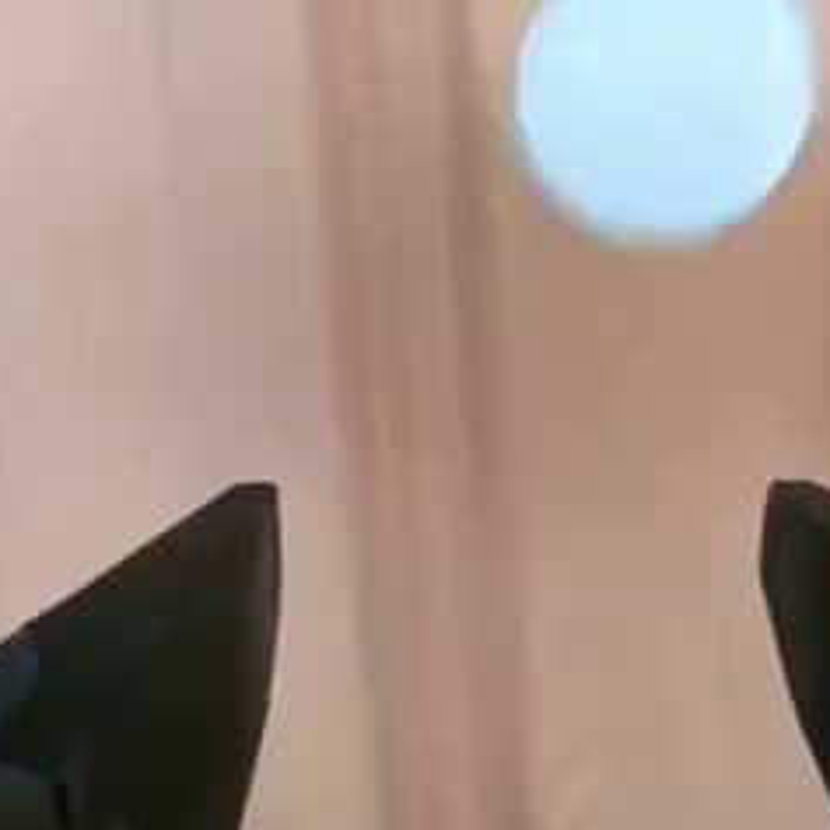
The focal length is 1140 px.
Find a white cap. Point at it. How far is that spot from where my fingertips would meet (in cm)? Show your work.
Where the fingertips would meet: pixel (537, 548), depth: about 10.9 cm
White cap: pixel (667, 64), depth: about 9.6 cm
Ahead = object depth - fingertip depth = 9.6 - 10.9 = -1.3 cm
Right of the fingertips: about 1.0 cm
Down from the fingertips: about -4.3 cm
Straight-line distance = sqrt(ahead^2 + right^2 + down^2) = sqrt((-1.3)^2 + 1.0^2 + (-4.3)^2) = 4.6 cm
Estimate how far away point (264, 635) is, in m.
0.10
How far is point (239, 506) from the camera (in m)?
0.10
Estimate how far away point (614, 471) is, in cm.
16.8
